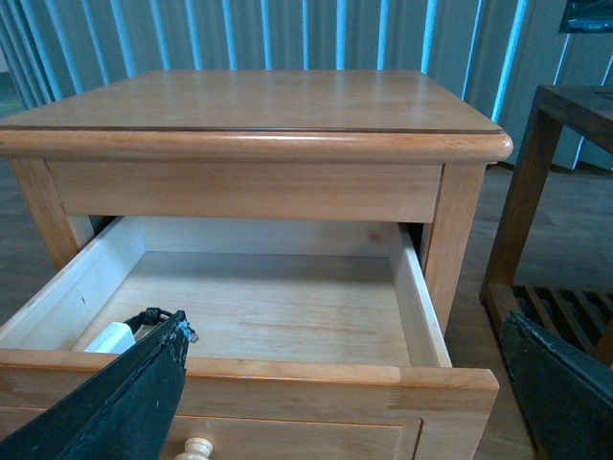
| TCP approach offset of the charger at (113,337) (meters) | 0.166 |
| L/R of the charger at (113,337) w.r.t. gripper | left |
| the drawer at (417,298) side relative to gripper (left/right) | right |
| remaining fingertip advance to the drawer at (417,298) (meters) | 0.186 |
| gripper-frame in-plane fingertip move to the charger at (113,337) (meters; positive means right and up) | (-0.179, -0.175) |
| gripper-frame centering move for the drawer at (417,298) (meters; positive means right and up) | (0.088, -0.146) |
